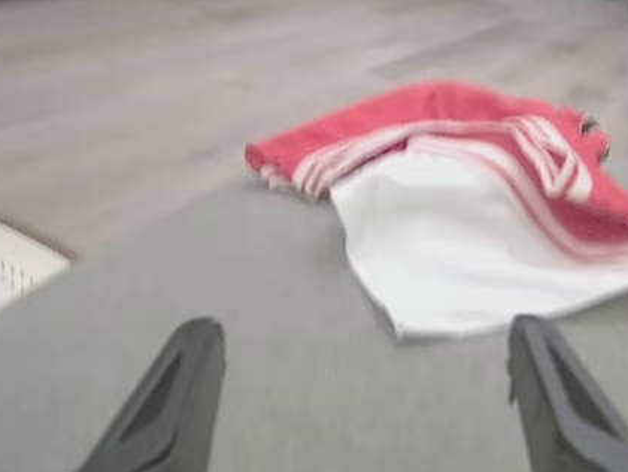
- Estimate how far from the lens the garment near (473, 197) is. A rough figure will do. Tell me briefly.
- It's roughly 13 in from the lens.
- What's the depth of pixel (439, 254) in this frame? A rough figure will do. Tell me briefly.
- Looks like 13 in.
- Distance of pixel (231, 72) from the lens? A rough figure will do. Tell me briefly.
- Its depth is about 66 in.
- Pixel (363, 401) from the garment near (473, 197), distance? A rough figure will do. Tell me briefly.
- The distance is about 5 in.
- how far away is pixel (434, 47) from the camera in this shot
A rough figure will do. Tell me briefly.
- Approximately 86 in.
